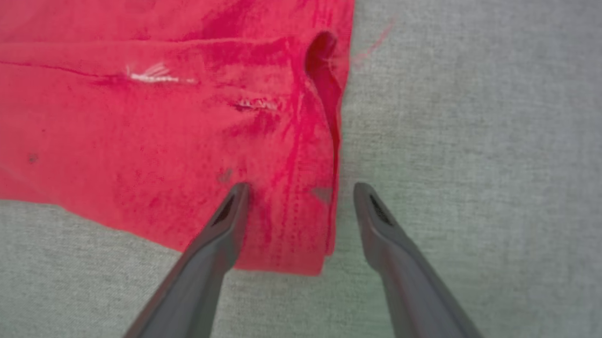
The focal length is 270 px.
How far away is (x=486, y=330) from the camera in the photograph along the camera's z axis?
4.36 inches

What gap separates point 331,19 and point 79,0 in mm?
117

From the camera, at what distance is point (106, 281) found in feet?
0.376

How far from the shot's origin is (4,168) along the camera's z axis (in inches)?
4.41

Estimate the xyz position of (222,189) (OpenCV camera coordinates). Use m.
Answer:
(-0.033, 0.008, 0.109)

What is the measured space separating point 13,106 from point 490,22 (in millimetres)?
219

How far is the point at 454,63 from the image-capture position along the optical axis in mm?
114

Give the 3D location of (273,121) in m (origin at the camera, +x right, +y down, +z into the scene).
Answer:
(-0.012, -0.020, 0.108)

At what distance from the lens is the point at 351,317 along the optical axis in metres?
0.112

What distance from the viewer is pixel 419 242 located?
0.111m

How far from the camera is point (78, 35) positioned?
11.6cm

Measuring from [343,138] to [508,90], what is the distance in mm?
75

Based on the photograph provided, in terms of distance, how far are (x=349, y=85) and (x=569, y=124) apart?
9.9 centimetres

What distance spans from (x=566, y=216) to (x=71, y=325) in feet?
0.764

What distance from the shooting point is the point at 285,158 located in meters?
0.108

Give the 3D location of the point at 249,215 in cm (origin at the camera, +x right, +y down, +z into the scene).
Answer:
(-2.2, 1.9, 10.8)

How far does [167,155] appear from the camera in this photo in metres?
0.109

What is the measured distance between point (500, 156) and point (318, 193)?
8.0 cm
